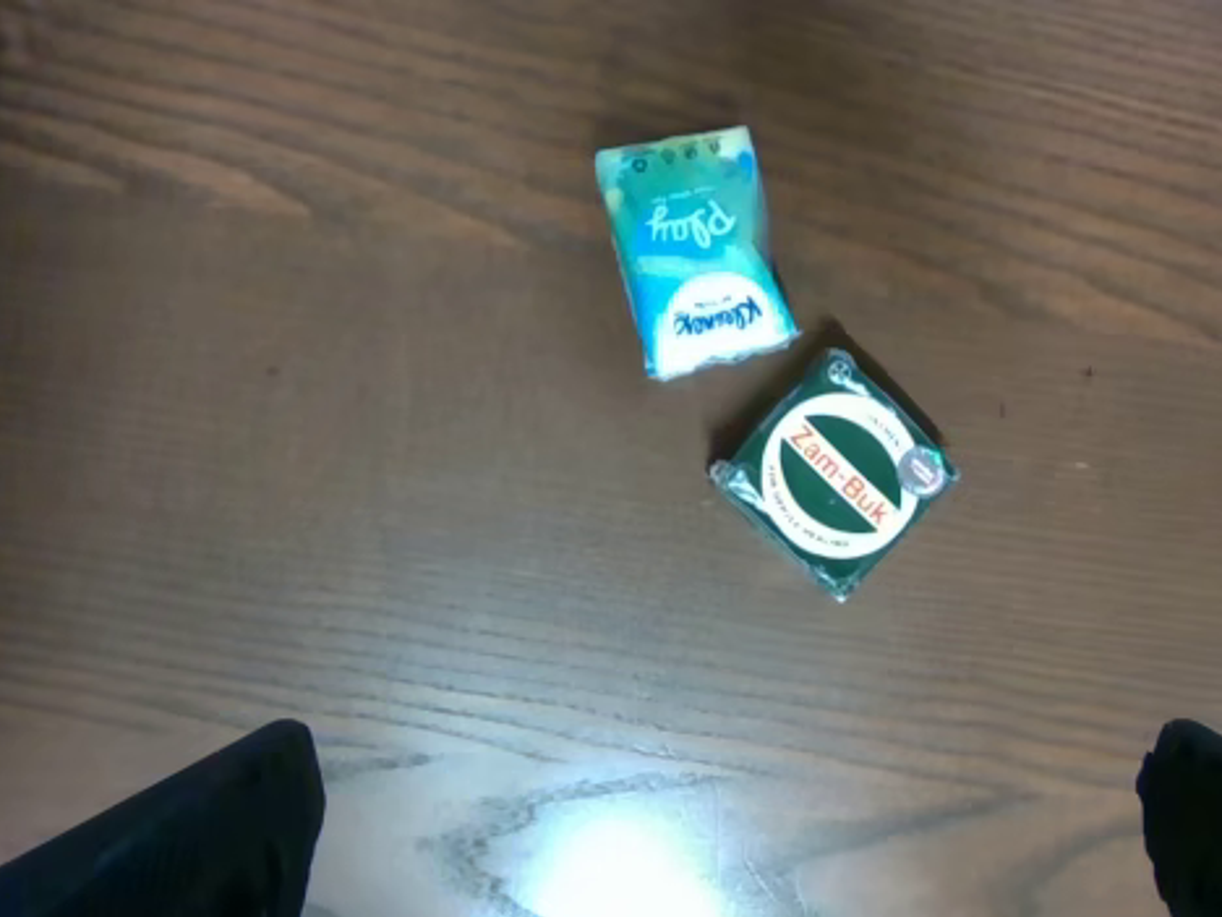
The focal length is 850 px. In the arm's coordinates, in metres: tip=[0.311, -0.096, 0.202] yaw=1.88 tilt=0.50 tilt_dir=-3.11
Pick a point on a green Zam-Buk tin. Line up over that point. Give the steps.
Green Zam-Buk tin: pixel (839, 471)
Spot straight below the gripper: (637, 577)
Error right in the picture ≈ 0.067 m
Error up in the picture ≈ 0.038 m
Picture right, in the arm's axes = (cos(yaw), sin(yaw)) = (cos(1.88), sin(1.88)) = (-0.304, 0.953)
Picture up, in the arm's axes = (-sin(yaw), cos(yaw)) = (-0.953, -0.304)
Move = error right × picture right + error up × picture up = 0.067 × (-0.304, 0.953) + 0.038 × (-0.953, -0.304) = (-0.057, 0.052) m
Target = tip + move = (0.311, -0.096) + (-0.057, 0.052) = (0.254, -0.044) m
Distance to move = √((-0.057)² + 0.052²) = 0.077 m
Lined up before the move (within 0.02 m)? 0.077 ≥ 0.02, so no
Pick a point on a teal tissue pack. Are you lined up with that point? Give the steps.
Teal tissue pack: pixel (682, 194)
Spot straight below the gripper: (637, 577)
Error right in the picture ≈ 0.010 m
Error up in the picture ≈ 0.127 m
Picture right, in the arm's axes = (cos(yaw), sin(yaw)) = (cos(1.88), sin(1.88)) = (-0.304, 0.953)
Picture up, in the arm's axes = (-sin(yaw), cos(yaw)) = (-0.953, -0.304)
Move = error right × picture right + error up × picture up = 0.010 × (-0.304, 0.953) + 0.127 × (-0.953, -0.304) = (-0.124, -0.029) m
Target = tip + move = (0.311, -0.096) + (-0.124, -0.029) = (0.187, -0.125) m
Distance to move = √((-0.124)² + (-0.029)²) = 0.127 m
Lined up (within 0.02 m)? 0.127 ≥ 0.02, so no
